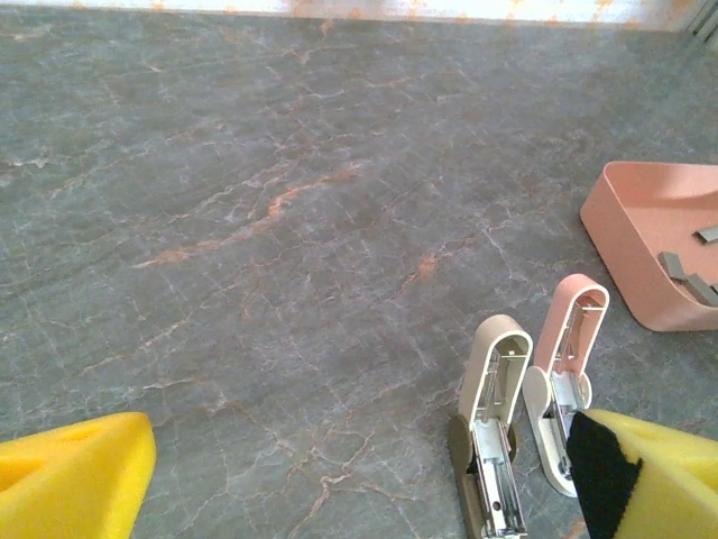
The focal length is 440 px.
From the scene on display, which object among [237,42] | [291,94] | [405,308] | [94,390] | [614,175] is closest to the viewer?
[94,390]

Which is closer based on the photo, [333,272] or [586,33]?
[333,272]

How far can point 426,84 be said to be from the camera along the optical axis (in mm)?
439

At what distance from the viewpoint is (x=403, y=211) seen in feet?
1.083

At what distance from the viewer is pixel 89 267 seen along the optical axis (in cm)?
26.2

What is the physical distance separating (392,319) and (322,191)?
0.377ft

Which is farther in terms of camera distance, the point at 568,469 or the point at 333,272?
the point at 333,272

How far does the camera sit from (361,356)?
256mm

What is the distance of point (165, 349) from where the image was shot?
24.0cm

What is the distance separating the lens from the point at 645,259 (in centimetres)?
28.6

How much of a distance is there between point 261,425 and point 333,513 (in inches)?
2.16

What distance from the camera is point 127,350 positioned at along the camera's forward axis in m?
0.236

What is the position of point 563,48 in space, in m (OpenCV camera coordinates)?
(0.260, -0.274, 0.541)

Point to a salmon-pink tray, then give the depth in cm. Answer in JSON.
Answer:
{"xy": [624, 225], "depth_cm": 30.4}

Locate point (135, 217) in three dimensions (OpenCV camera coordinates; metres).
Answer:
(-0.143, -0.035, 0.288)

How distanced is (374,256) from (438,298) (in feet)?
0.167

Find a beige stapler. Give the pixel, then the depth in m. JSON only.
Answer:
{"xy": [491, 432], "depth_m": 0.220}

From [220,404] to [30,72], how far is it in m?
0.327

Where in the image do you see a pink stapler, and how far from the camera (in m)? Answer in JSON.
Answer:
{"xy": [568, 371], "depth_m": 0.247}

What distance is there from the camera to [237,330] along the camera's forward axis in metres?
0.253
